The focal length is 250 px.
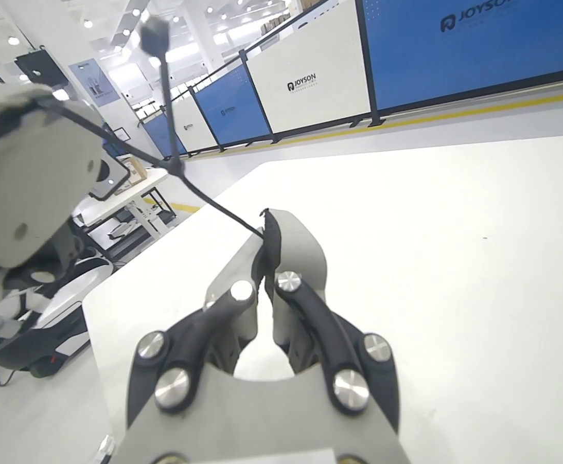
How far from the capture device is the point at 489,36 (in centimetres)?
161.8

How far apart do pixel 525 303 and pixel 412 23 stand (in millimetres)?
2387

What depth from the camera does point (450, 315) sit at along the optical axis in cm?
20.6

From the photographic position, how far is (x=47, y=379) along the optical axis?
52.58 inches

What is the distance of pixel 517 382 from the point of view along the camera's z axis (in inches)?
6.28

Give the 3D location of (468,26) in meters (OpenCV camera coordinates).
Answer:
(1.269, -1.400, 1.639)

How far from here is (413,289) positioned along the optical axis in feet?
0.771

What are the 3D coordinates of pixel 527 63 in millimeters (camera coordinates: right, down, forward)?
(1620, -1115, 1608)

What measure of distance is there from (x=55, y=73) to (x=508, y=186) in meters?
5.694

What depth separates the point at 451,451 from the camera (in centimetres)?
14.5

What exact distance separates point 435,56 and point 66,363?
337.3cm

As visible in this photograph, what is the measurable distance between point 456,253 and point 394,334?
11.2 centimetres

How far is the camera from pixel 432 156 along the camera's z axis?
40.8cm

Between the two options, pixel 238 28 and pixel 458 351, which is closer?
pixel 458 351

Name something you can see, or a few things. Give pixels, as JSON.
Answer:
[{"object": "thin black plastic zip tie", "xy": [214, 203]}]

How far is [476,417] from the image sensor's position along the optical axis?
15.3 centimetres

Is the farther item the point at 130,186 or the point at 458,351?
the point at 130,186

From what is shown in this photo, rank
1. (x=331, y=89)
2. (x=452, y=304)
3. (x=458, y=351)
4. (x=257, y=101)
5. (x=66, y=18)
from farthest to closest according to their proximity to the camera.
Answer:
(x=66, y=18), (x=257, y=101), (x=331, y=89), (x=452, y=304), (x=458, y=351)
